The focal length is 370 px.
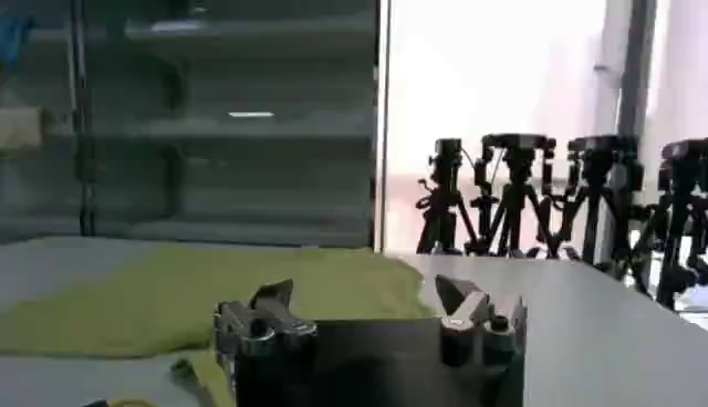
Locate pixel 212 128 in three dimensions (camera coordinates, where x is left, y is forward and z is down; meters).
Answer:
(0.612, 1.538, -0.344)

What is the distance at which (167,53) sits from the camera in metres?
1.472

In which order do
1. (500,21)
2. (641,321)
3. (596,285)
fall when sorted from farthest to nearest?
1. (500,21)
2. (596,285)
3. (641,321)

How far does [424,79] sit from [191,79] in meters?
0.957

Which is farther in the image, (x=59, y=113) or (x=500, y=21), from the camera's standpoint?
(x=500, y=21)

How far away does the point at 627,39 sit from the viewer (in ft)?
5.038

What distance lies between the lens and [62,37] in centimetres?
126.0

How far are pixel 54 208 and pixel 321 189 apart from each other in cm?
106.8

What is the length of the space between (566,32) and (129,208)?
191.0 centimetres

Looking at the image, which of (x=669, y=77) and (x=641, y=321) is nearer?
(x=641, y=321)

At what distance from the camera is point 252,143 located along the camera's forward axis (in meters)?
1.533

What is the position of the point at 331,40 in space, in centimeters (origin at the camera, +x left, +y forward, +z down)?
(10.9, 147.4, -68.6)

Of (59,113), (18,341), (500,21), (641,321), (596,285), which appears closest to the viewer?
(18,341)

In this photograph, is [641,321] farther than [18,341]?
Yes

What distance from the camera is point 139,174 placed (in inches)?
56.48

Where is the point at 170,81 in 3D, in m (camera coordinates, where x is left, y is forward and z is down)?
(0.762, 1.479, -0.525)

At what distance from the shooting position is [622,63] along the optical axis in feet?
5.066

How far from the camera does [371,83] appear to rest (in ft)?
4.863

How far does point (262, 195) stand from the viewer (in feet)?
4.856

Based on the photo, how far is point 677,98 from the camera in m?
1.529

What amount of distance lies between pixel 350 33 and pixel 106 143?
0.992 meters

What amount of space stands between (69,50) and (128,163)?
0.409 m

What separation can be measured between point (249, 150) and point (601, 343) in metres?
1.434
